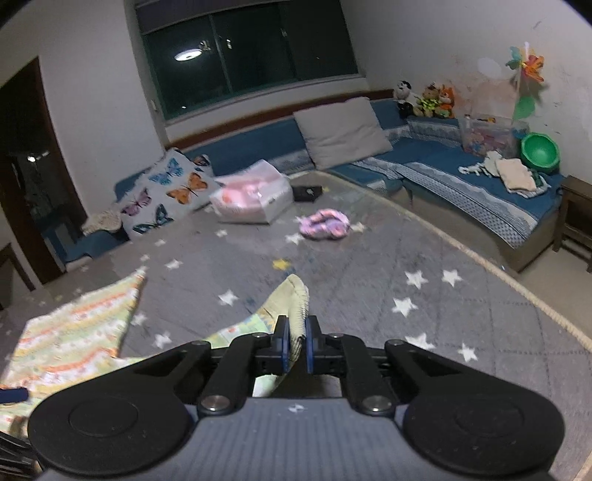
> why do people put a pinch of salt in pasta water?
It seasons the pasta from the inside as it cooks.
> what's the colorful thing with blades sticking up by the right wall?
A toy pinwheel
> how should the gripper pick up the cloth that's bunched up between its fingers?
Close gently on the raised fold and lift slowly so the rest of the cloth doesn't snag.
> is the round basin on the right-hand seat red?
No, the round basin there is green.
> quick check: the spot at pixel (135, 90) or the spot at pixel (378, 102) closer to cam? Use a full sentence.
Of the spot at pixel (378, 102) and the spot at pixel (135, 90), the one nearer the lens is the spot at pixel (135, 90).
> Which one is closer up, the blue sofa at (463, 181) or the spot at pixel (150, 94)? Use a full sentence.
Weighing the blue sofa at (463, 181) against the spot at pixel (150, 94) for camera distance, the nearer is the blue sofa at (463, 181).
